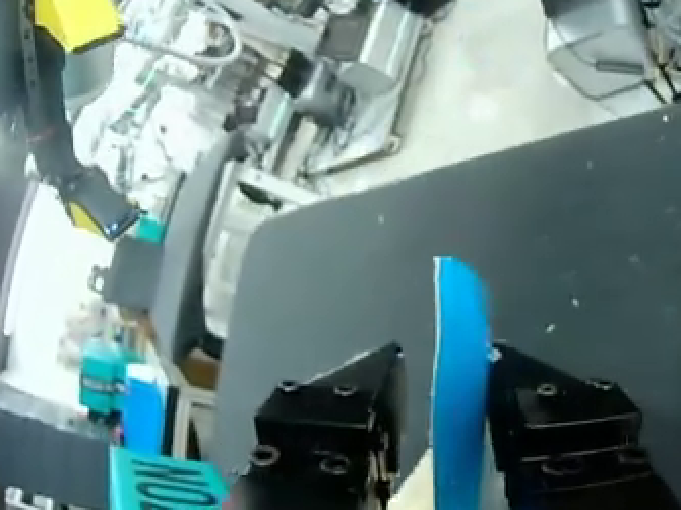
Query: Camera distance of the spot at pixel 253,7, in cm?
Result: 184.7 cm
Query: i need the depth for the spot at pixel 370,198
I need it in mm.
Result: 373 mm
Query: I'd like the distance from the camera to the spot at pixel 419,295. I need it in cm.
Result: 28.2 cm
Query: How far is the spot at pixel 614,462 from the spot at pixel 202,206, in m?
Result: 1.305 m
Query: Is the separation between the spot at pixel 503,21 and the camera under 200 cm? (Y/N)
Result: Y
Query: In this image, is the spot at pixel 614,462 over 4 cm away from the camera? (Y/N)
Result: Y
